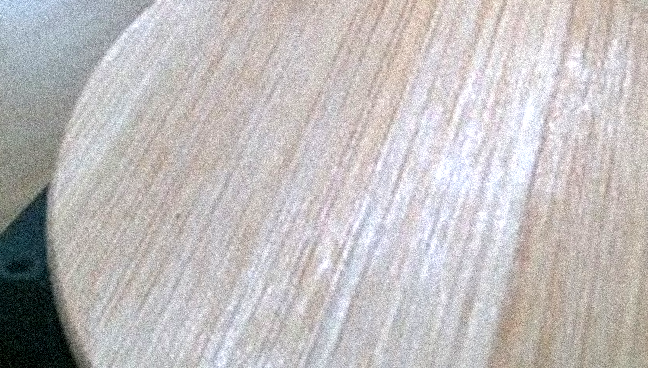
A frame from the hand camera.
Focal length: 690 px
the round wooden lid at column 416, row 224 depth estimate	72 millimetres
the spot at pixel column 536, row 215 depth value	73 millimetres
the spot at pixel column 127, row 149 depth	76 millimetres
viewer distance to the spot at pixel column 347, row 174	75 millimetres
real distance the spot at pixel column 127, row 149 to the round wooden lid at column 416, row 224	33 millimetres
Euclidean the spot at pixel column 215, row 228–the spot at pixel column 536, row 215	34 millimetres
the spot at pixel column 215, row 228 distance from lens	72 millimetres
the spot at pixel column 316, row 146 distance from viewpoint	77 millimetres
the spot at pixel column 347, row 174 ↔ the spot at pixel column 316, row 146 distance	5 millimetres
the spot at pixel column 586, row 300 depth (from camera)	69 millimetres
